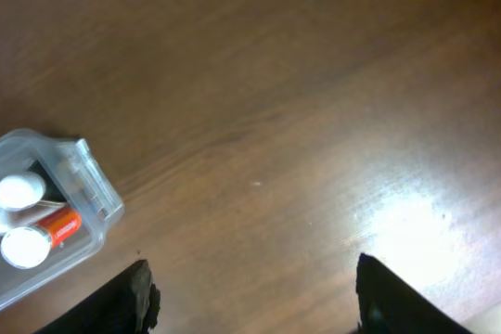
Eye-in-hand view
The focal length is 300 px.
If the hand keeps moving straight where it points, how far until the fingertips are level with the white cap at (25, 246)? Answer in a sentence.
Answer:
Projected onto the approach axis, the distance from the fingertips to the white cap at (25, 246) comes to 11.7 centimetres.
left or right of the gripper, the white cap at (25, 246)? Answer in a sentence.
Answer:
From the hand's current position, the white cap at (25, 246) is to the left.
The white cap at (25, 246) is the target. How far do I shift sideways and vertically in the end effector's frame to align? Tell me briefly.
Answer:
The gripper should go 17.4 centimetres left and 8.6 centimetres down.
